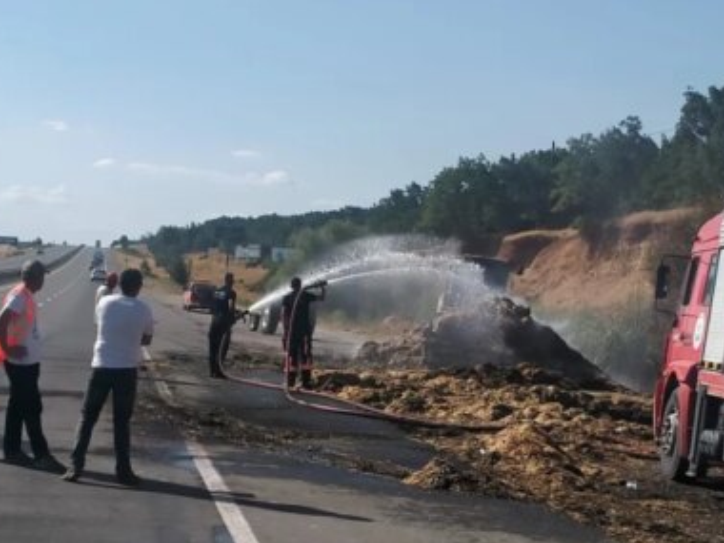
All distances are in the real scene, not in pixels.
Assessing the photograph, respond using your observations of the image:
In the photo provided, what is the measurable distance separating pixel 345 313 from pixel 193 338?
515 inches

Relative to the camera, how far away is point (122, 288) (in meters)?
12.2

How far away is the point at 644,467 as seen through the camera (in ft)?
54.7

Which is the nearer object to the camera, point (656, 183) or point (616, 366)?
point (616, 366)

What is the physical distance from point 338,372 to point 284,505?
14.5m

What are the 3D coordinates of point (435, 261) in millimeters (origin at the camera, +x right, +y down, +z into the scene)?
(2221, -287, 42192)

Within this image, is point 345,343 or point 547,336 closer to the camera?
point 547,336

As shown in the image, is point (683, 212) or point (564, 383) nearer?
point (564, 383)

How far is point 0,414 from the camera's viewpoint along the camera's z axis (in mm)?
16447

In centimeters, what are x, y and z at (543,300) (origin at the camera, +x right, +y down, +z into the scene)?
(1012, 159, 7742)

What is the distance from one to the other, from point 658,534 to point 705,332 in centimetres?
418

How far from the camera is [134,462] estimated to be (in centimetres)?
1330

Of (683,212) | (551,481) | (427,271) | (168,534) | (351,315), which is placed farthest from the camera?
(683,212)

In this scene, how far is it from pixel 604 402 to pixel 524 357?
824 cm

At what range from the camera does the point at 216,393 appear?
2240 centimetres

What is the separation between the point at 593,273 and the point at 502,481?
64061 millimetres

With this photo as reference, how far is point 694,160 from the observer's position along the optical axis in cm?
7242

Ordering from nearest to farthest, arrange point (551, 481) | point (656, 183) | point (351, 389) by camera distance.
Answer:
point (551, 481)
point (351, 389)
point (656, 183)

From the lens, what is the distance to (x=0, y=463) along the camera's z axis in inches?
487

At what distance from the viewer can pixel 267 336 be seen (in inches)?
1809

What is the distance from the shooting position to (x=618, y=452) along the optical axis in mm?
17849

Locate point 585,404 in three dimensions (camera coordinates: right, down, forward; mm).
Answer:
(3623, 2158, 22493)

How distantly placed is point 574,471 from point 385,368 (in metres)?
15.5
